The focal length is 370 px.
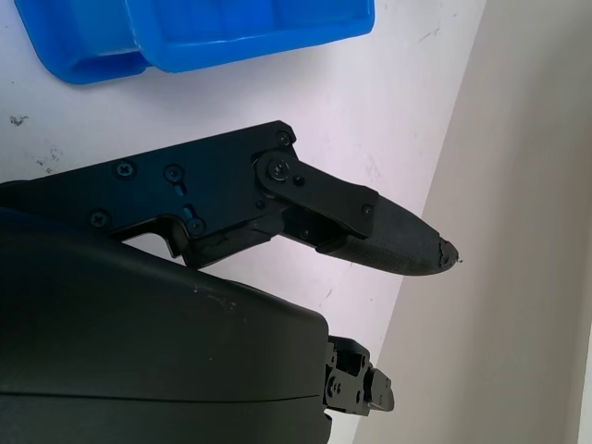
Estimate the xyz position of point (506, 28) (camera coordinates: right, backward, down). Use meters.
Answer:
(0.400, -0.710, -0.384)

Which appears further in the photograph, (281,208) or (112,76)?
(112,76)

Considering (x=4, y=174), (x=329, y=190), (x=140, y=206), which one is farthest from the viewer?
(x=4, y=174)

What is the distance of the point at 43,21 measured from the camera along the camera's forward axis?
0.138 meters

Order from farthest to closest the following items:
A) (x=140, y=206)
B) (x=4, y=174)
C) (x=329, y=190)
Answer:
(x=4, y=174) > (x=329, y=190) > (x=140, y=206)

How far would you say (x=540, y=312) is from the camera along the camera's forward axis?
59.1cm

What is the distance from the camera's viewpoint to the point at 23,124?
0.144 metres

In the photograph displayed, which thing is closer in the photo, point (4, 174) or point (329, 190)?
point (329, 190)

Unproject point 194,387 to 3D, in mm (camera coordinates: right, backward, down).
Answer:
(-19, -63, 29)

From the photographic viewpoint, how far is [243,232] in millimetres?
84

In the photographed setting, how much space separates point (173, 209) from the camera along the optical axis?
0.244 ft

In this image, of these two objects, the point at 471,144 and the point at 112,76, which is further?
the point at 471,144

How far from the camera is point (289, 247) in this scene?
30.7 cm

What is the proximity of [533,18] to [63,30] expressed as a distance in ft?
2.802

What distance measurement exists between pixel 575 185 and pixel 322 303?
547 millimetres

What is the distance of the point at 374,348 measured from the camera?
1.697 ft

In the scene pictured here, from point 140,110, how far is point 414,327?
1.800 feet

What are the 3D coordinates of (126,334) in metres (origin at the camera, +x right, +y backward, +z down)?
(-0.028, -0.056, 0.017)

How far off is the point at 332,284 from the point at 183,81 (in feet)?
0.818

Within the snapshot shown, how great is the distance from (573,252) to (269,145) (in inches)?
27.42

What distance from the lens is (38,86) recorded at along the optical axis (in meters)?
0.146

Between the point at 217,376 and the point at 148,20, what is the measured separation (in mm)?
101

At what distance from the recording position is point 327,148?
0.334m
